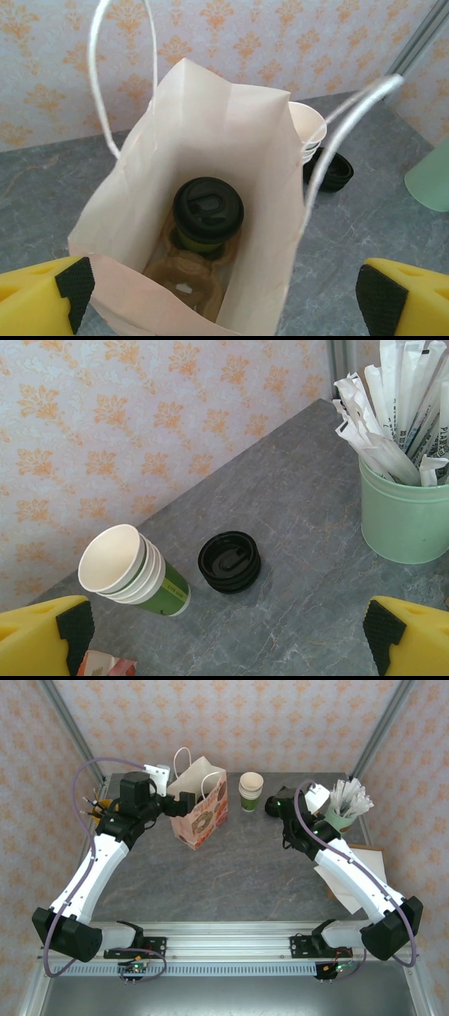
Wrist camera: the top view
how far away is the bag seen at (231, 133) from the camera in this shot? 30.0 cm.
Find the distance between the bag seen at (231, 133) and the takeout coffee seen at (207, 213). 9.7 cm.
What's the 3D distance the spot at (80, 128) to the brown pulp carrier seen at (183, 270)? 33.6 cm.
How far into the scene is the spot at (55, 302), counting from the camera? 7.5 cm.
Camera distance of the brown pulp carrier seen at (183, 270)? 35.5 cm.
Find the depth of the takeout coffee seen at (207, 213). 32.2 cm.
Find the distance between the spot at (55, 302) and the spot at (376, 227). 54.6 cm.
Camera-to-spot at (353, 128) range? 67.5 cm.
